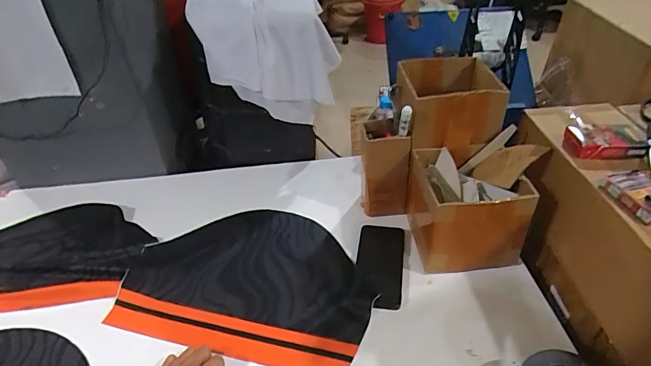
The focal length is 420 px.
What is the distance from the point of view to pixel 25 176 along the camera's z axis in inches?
35.52

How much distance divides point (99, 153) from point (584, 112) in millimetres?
937

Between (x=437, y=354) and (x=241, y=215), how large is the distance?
1.414ft

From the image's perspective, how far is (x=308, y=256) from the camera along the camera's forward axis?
0.734 metres

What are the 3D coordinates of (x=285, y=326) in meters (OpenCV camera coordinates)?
(-0.061, 0.219, 0.639)

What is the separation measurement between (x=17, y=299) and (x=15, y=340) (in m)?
0.064

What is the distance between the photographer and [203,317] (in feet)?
2.148

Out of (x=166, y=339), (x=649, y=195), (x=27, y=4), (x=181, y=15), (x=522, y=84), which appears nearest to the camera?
(x=649, y=195)

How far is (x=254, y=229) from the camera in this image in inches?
31.36

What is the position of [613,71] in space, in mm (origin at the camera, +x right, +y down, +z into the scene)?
(694, -269, 1012)

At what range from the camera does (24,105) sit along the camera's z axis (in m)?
0.790

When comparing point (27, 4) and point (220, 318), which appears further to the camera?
point (27, 4)

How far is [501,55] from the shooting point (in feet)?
3.164

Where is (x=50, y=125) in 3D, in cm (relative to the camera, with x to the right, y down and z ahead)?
(-52.3, -10.9, 80.1)

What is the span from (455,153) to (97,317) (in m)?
0.640

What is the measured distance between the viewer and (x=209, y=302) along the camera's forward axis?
67.2 cm

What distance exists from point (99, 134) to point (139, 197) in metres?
0.154

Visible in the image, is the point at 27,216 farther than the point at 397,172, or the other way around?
the point at 27,216

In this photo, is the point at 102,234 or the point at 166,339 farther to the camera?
the point at 102,234

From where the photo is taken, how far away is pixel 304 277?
697mm

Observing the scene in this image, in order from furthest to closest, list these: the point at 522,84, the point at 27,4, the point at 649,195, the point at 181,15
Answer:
the point at 522,84
the point at 181,15
the point at 27,4
the point at 649,195

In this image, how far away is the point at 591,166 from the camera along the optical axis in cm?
60.2

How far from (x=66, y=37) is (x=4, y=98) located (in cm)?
17.1
